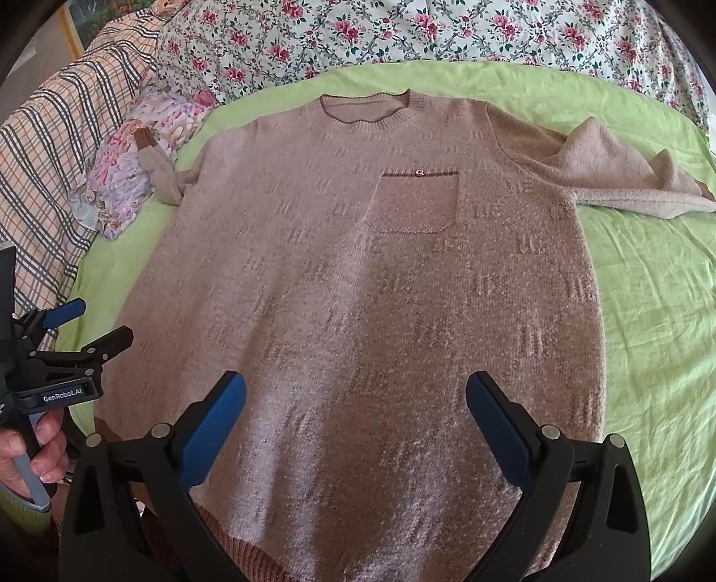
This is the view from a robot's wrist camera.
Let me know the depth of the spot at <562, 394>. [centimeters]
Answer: 10.8
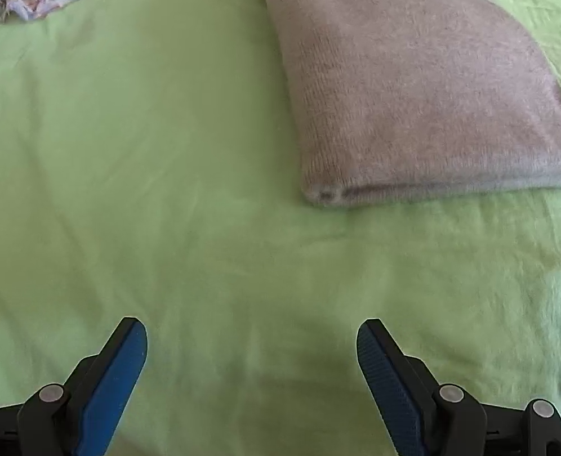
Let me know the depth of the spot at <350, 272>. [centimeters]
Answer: 15.3
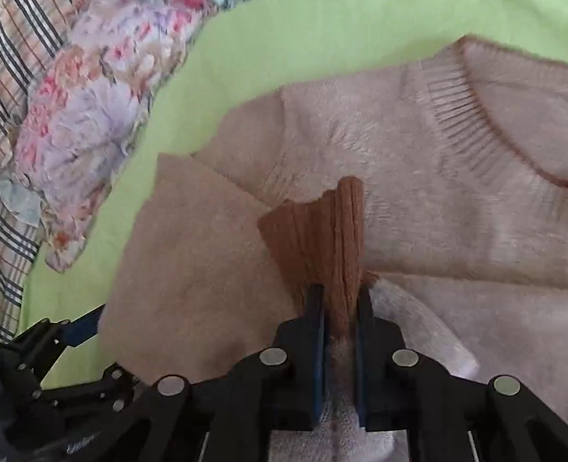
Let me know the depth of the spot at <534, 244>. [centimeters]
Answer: 11.3
